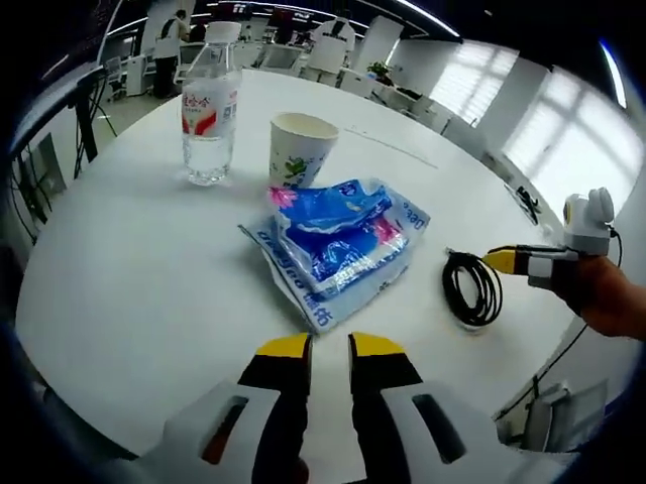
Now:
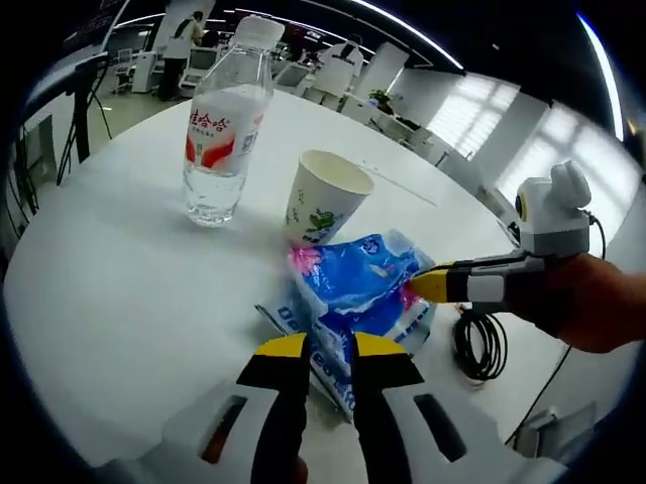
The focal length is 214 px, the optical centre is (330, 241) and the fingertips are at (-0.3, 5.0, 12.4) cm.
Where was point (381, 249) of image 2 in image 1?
[358, 192]
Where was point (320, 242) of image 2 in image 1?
[299, 186]
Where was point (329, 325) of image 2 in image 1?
[300, 244]
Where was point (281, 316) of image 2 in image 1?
[260, 237]
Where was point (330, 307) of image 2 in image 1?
[293, 222]
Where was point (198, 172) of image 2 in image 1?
[193, 141]
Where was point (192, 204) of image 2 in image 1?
[192, 169]
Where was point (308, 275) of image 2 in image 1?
[284, 208]
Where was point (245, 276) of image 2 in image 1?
[236, 217]
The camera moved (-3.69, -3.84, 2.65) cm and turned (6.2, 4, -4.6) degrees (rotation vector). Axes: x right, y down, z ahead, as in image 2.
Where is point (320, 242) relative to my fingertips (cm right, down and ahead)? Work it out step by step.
Match in image 1: (299, 186)
Lens distortion: small
Corrected for the turn = (299, 186) rotated by (-6.2, -4, 4.6) degrees = (288, 207)
Disparity in y = 207 - 242 = -35 px
Pixels from centre = 207 - 241 = -34 px
Depth = (focal length * move down - pixels from centre * move ahead) / disparity = (214 * (-3.84) - (-34) * 2.65) / (-35) = (-821.76 - (-90.1)) / (-35) = -731.66 / (-35) = 20.9 cm
Right of the camera = (x - centre x) * depth / focal length = (320 - 330) * 20.9 / 214 = -1.0 cm
Down from the camera = (y - centre y) * depth / focal length = (242 - 241) * 20.9 / 214 = 0.1 cm
Offset = (right, down, depth) - fingertips = (-1.0, 0.1, 20.9) - (-0.3, 5.0, 12.4) = (-0.7, -4.9, 8.5) cm
Between the fingers? no
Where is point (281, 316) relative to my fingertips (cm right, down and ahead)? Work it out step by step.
Match in image 1: (260, 237)
Lens distortion: small
Corrected for the turn = (260, 237) rotated by (-6.2, -4, 4.6) degrees = (242, 254)
Disparity in y = 254 - 316 = -62 px
Pixels from centre = 254 - 241 = 13 px
Depth = (focal length * move down - pixels from centre * move ahead) / disparity = (214 * (-3.84) - 13 * 2.65) / (-62) = (-821.76 - 34.45) / (-62) = -856.21 / (-62) = 13.8 cm
Right of the camera ~ -3.4 cm
Down from the camera ~ 5.2 cm
Offset = (right, down, depth) - fingertips = (-3.4, 5.2, 13.8) - (-0.3, 5.0, 12.4) = (-3.1, 0.2, 1.4) cm
Between the fingers? maybe
